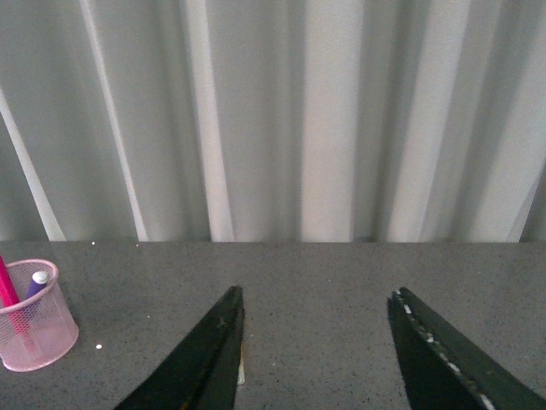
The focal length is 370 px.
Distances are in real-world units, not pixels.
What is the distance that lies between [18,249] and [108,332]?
12.29 inches

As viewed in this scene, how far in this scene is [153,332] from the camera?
46.7 cm

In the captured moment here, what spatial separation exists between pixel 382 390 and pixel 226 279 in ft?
0.89

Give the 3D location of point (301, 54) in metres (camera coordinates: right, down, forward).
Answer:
(0.042, -0.215, 0.536)

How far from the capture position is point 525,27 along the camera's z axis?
0.51 meters

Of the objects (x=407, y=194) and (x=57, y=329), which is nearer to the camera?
(x=57, y=329)

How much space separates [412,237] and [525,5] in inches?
14.74

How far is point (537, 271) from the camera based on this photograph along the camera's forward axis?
0.56 meters

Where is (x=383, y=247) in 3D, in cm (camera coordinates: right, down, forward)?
(18.9, 7.2, 63.4)

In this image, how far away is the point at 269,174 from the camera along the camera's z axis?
644 millimetres

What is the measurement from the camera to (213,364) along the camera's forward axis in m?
0.07

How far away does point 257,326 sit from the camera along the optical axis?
1.556 ft

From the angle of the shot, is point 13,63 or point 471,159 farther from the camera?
point 471,159

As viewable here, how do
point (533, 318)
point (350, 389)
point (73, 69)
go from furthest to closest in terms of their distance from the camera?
point (73, 69)
point (533, 318)
point (350, 389)

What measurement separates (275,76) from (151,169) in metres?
0.25

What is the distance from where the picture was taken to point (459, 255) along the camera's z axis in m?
0.61

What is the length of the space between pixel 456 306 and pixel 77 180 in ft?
2.08

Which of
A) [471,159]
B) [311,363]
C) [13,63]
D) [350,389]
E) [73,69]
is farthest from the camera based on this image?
[471,159]

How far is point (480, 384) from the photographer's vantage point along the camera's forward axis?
62 mm

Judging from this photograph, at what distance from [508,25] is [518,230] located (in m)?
0.33

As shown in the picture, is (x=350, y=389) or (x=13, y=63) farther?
(x=13, y=63)

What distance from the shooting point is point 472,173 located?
2.109ft

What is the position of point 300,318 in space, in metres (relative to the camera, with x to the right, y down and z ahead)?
(0.036, 0.149, 0.487)
